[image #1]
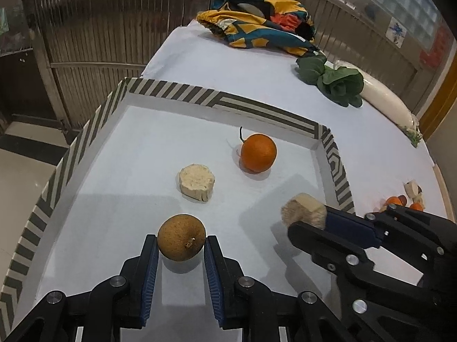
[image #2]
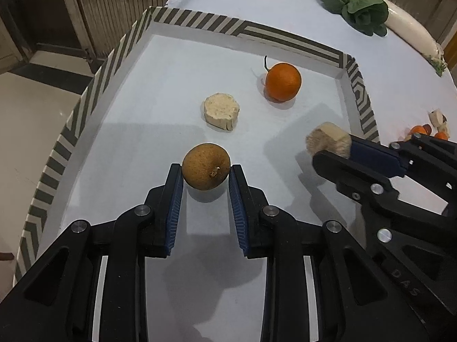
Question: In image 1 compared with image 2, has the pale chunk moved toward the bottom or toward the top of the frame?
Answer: toward the bottom

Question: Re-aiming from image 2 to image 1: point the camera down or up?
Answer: up

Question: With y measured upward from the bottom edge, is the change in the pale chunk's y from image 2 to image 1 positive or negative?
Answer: negative

